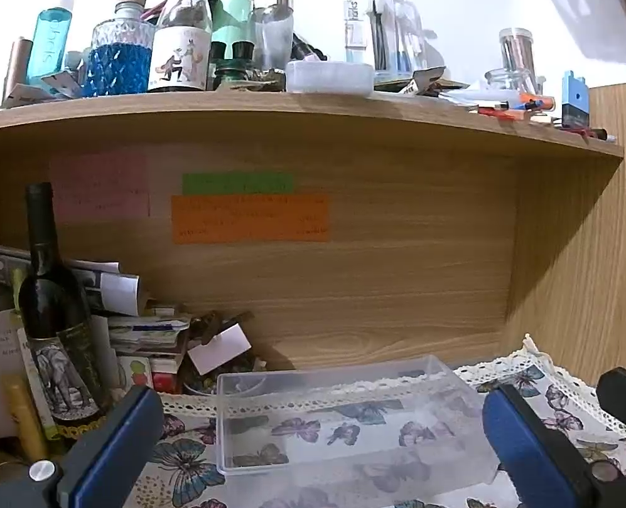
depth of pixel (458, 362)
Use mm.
Roughly 600 mm.
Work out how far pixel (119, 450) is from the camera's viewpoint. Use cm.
Roughly 7.4 cm.
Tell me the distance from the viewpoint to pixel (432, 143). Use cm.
Roughly 44.9 cm.
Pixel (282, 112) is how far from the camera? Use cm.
Roughly 27.5 cm.
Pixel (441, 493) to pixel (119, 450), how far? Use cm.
Roughly 33.0 cm.
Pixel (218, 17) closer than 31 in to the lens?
Yes.
